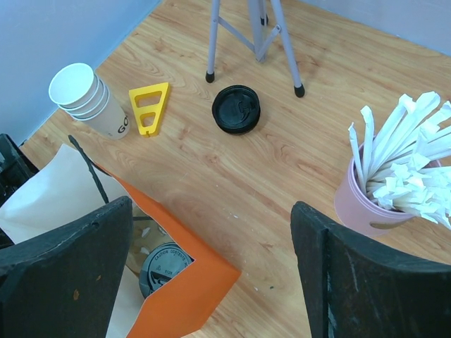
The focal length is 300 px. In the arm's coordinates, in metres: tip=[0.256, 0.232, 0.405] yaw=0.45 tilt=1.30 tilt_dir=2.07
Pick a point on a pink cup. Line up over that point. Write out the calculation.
Pink cup: at (363, 216)
Going straight down, the gripper lands at: (266, 272)
Error right in the picture ≈ 0.141 m
Error up in the picture ≈ 0.061 m
Picture right, in the arm's axes = (cos(yaw), sin(yaw)) = (cos(0.45), sin(0.45)) = (0.900, 0.435)
Picture up, in the arm's axes = (-sin(yaw), cos(yaw)) = (-0.435, 0.900)
Move = error right · picture right + error up · picture up = 0.141 · (0.900, 0.435) + 0.061 · (-0.435, 0.900) = (0.100, 0.116) m
Goal = tip + move = (0.256, 0.232) + (0.100, 0.116) = (0.356, 0.348) m
Length of the move = √(0.100² + 0.116²) = 0.153 m
Lined up to begin with (within 0.02 m)? 0.153 ≥ 0.02, so no
